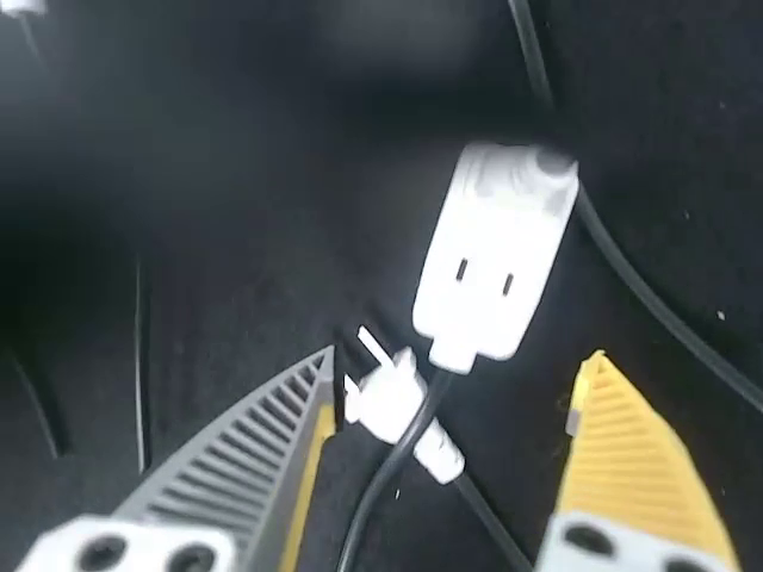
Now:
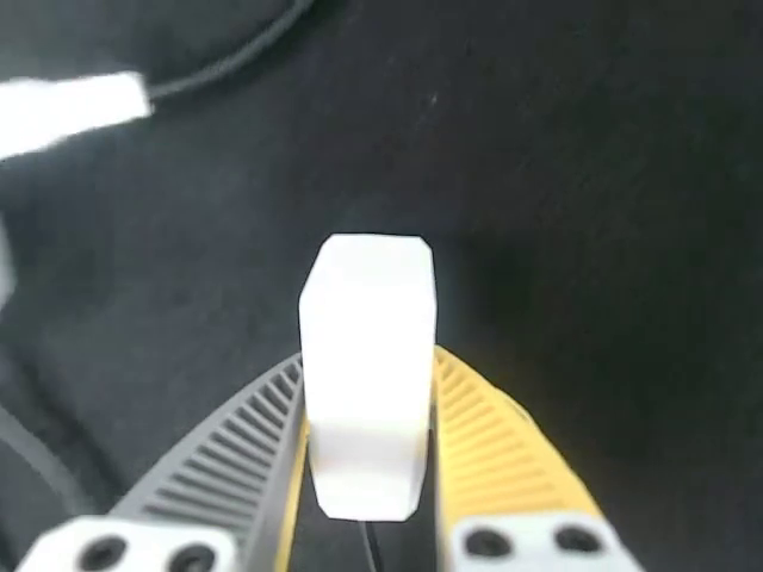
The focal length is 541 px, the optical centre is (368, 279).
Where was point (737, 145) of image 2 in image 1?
out of view
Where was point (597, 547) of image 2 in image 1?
on the gripper
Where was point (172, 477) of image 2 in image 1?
on the gripper
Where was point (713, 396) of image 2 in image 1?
out of view
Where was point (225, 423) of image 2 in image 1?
on the gripper
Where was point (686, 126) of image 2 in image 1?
out of view
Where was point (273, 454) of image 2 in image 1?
on the gripper
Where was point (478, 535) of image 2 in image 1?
on the gripper
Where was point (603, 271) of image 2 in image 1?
out of view
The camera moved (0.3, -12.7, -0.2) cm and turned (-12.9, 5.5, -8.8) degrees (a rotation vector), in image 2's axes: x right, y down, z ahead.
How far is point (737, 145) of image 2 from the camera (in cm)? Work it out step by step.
Match in image 1: out of view, so can't triangulate
Depth by eye: about 10.4 cm
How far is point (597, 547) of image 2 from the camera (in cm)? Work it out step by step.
Match in image 1: it moves with the camera, so can't triangulate
Depth by eye: about 7.3 cm
